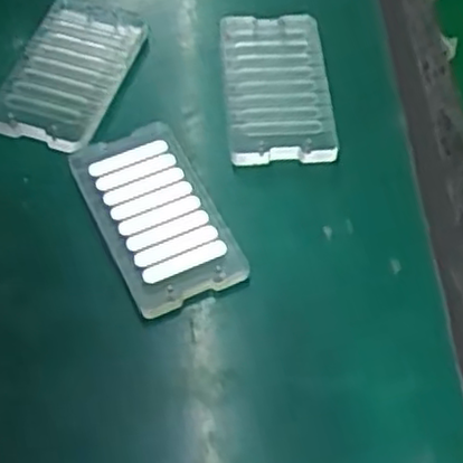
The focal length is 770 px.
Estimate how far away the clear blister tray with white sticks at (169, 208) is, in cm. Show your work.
Edge pixels: (96, 143), (178, 309)
Real span ≈ 11.2 cm
Apparent span = √((178 - 96)² + (309 - 143)²) = 185 px
Depth = focal length × real span / apparent span = 770 × 11.2 / 185 = 46.6 cm
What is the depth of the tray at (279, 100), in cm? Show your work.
Edge pixels: (280, 16), (280, 161)
Real span ≈ 9.8 cm
Apparent span = 161 - 16 = 145 px
Depth = focal length × real span / apparent span = 770 × 9.8 / 145 = 52.0 cm
